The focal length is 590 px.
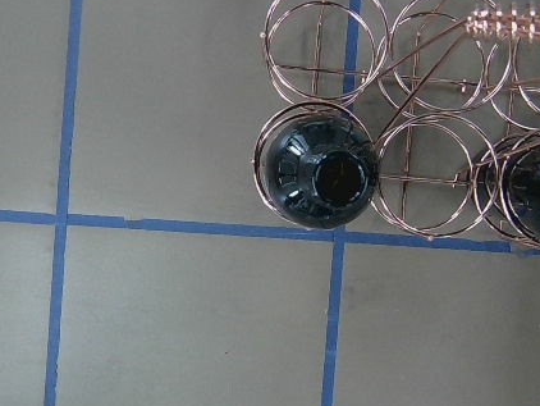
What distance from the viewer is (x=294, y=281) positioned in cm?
52.2

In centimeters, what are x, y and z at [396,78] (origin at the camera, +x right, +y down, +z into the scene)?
(11.1, -10.9, 51.5)

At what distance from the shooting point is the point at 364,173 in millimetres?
265

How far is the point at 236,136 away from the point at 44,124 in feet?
0.550

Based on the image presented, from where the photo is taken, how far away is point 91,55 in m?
0.523

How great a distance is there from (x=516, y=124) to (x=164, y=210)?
318 millimetres

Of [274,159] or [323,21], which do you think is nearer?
[274,159]

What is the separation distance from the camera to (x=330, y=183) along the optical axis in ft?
0.871

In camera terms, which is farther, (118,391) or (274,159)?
(118,391)

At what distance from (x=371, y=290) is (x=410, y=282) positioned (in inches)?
1.37

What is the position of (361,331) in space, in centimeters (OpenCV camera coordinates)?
(8.1, 11.4, 52.1)

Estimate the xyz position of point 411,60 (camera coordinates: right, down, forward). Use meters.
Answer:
(0.124, -0.125, 0.516)

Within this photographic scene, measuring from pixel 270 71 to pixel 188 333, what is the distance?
24.0 centimetres

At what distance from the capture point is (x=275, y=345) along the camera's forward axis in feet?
1.717

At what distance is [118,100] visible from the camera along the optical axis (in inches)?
20.60

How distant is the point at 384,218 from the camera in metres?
0.518

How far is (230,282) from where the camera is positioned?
1.717 feet

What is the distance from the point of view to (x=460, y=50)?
51.5 centimetres

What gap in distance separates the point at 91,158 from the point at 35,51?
0.104 m

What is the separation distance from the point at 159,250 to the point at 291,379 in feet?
0.536
